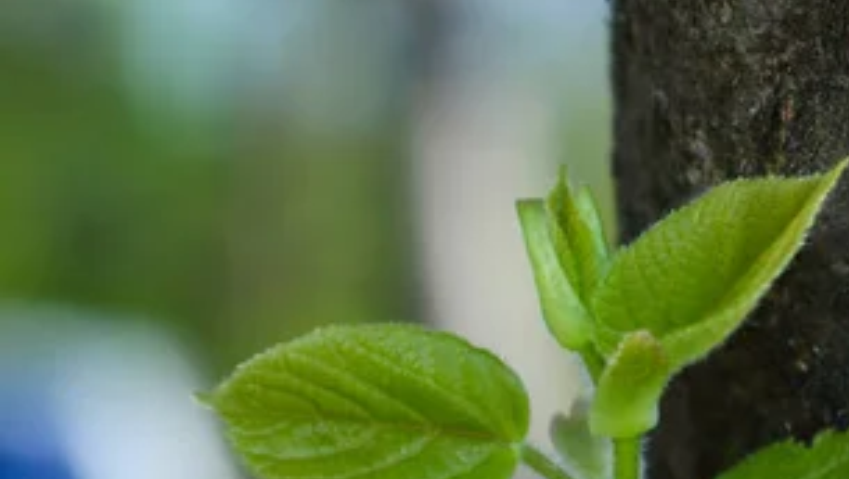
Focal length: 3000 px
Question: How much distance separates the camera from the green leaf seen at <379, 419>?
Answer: Approx. 30.8 centimetres.

